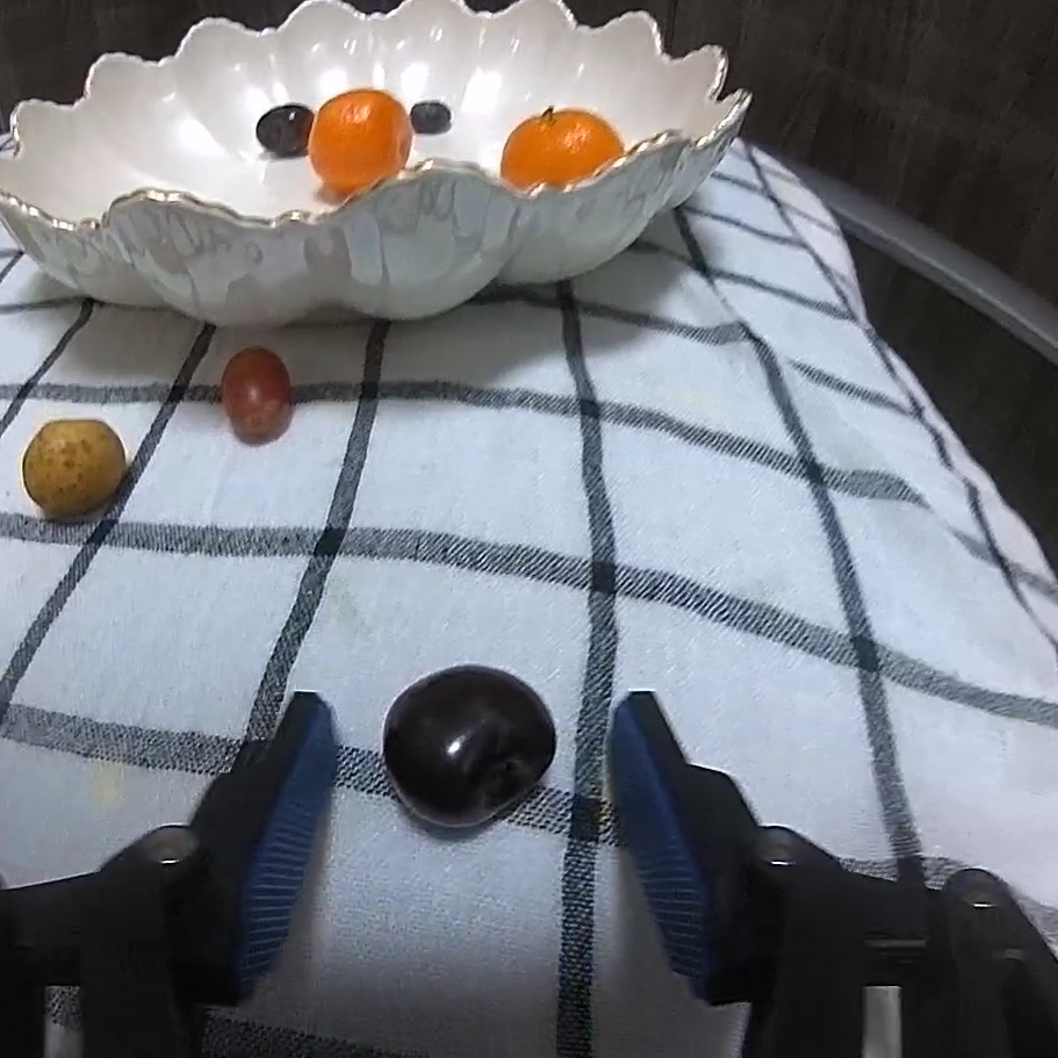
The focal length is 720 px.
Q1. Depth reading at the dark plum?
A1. 10.7 centimetres

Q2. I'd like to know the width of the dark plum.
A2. 2.8 centimetres

